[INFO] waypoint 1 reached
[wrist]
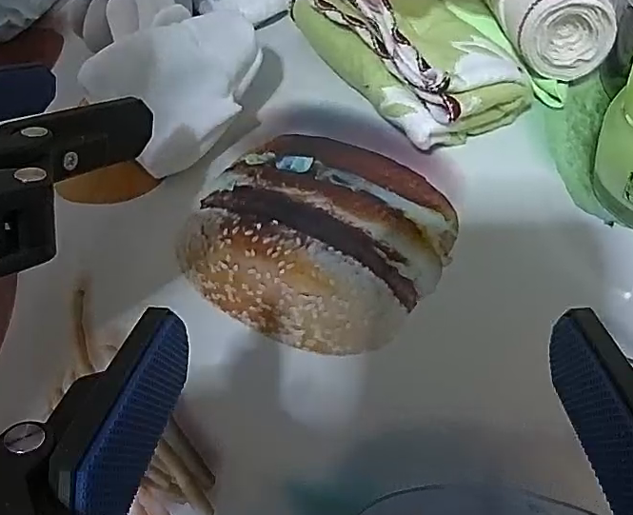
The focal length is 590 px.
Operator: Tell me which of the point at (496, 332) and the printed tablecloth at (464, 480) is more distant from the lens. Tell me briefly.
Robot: The point at (496, 332) lies farther out.
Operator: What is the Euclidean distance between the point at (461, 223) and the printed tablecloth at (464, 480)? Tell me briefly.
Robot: Around 3.5 inches, point to point.
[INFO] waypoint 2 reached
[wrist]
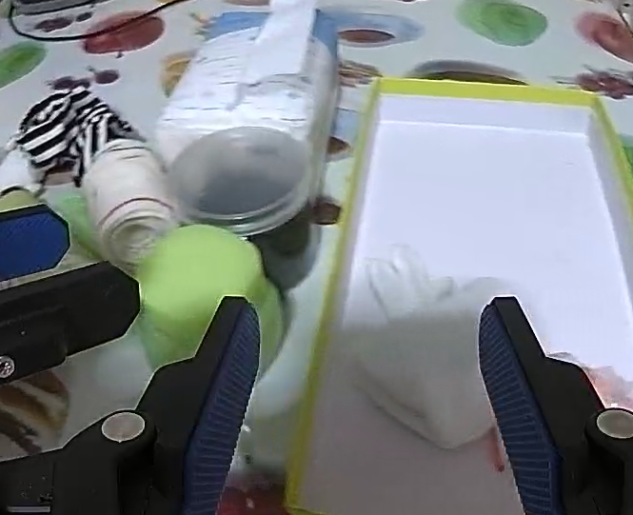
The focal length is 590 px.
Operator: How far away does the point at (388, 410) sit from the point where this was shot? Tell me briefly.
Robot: Maybe 9.3 inches.
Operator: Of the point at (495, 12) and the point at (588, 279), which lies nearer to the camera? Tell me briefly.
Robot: Looks like the point at (588, 279).
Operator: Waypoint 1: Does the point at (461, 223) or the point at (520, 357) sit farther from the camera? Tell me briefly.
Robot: That would be the point at (461, 223).
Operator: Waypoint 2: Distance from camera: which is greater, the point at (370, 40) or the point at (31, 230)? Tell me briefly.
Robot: The point at (370, 40) is further.
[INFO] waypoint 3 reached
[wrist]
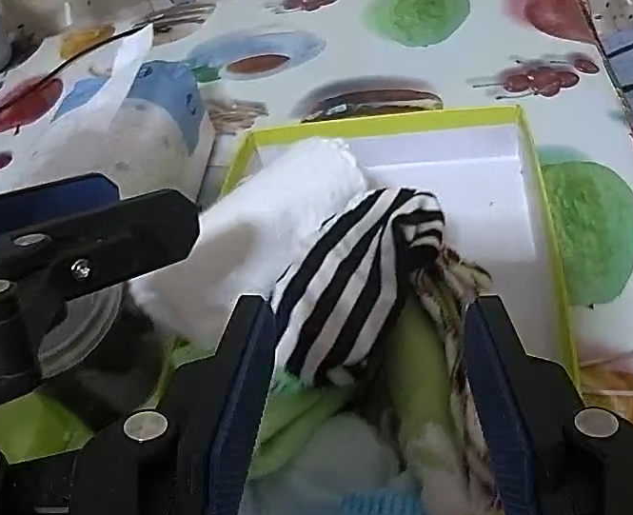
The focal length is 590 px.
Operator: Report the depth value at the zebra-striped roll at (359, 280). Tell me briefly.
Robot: 7.2 inches, roughly.
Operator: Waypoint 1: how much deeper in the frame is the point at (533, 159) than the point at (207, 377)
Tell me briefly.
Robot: Roughly 1.2 inches.
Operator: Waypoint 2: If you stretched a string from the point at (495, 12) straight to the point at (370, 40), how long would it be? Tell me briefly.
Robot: About 5.2 inches apart.
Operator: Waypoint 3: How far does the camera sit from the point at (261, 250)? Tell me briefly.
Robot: That's 8.0 inches.
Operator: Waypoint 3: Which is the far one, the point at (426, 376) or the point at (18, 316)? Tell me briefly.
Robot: The point at (426, 376), it's more distant.
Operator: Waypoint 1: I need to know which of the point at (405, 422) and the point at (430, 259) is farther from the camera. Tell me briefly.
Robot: I'd go with the point at (430, 259).
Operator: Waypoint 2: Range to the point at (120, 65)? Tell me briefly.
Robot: I'd estimate 18.8 inches.
